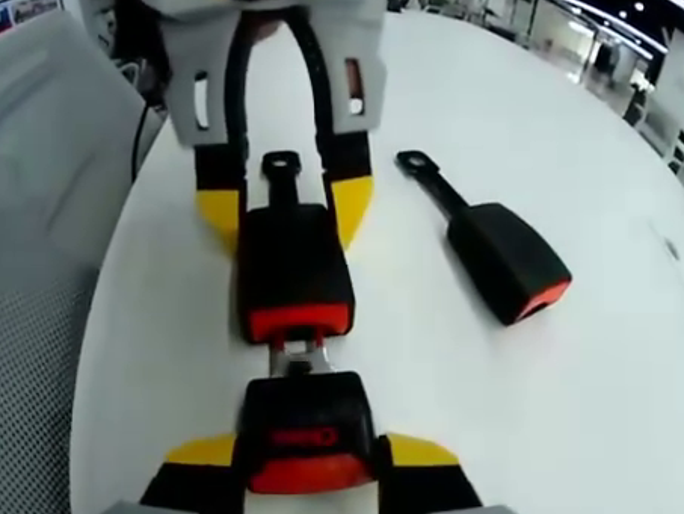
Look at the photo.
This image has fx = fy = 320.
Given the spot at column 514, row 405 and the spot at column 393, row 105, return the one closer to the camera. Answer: spot at column 514, row 405
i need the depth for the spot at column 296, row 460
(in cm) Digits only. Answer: 9.1
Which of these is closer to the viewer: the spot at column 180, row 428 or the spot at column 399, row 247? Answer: spot at column 180, row 428
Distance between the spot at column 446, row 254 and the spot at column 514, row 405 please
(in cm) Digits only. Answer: 9.5
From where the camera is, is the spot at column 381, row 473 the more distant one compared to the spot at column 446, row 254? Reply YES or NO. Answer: NO.
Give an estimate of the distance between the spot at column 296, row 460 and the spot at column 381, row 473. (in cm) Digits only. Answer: 2.9
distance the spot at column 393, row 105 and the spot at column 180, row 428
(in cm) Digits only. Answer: 34.6
